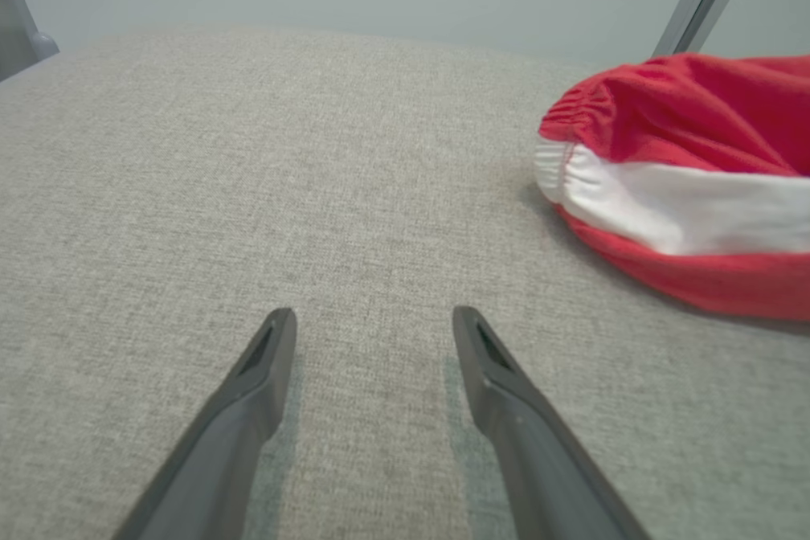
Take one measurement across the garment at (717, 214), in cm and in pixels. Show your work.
True size ≈ 7.9 cm
Endpoints: (717, 58), (717, 312)
Size in the image = 312 − 58 = 254 px
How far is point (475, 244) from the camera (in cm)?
14.6
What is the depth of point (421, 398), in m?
0.109
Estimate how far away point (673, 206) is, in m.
0.121
